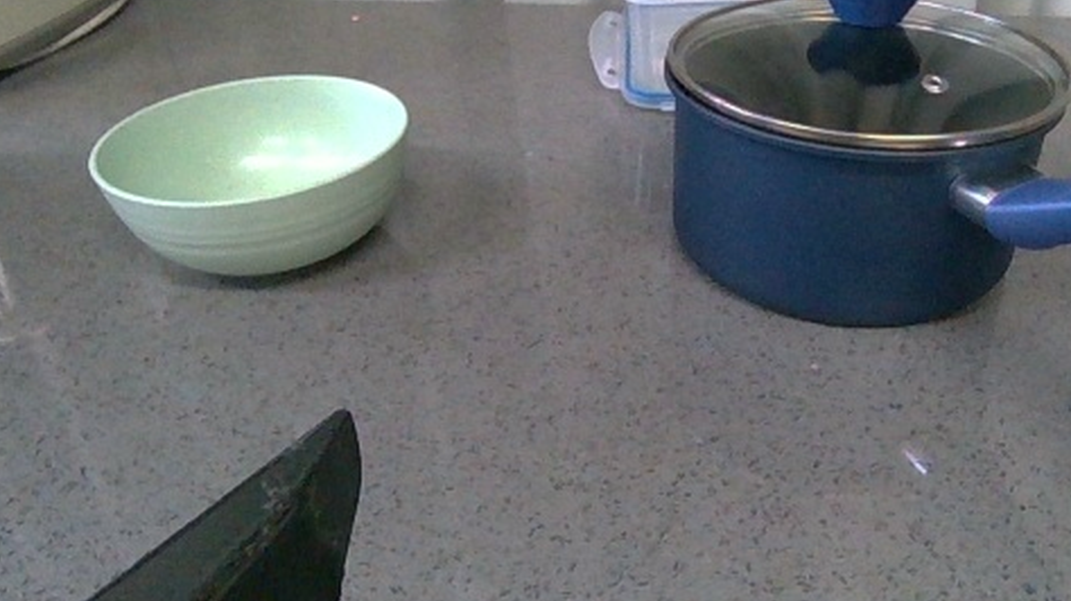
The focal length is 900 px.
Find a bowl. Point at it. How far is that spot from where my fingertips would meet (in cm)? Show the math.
Where the fingertips would meet: pixel (711, 436), depth: about 10.0 cm
Bowl: pixel (256, 177), depth: about 46.4 cm
Ahead = object depth - fingertip depth = 46.4 - 10.0 = 36.4 cm
Right of the fingertips: about -20.7 cm
Down from the fingertips: about -5.2 cm
Total distance = sqrt(ahead^2 + right^2 + down^2) = sqrt(36.4^2 + (-20.7)^2 + (-5.2)^2) = 42.2 cm
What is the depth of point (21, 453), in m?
0.315
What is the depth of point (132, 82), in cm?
61.2
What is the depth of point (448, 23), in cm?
71.0
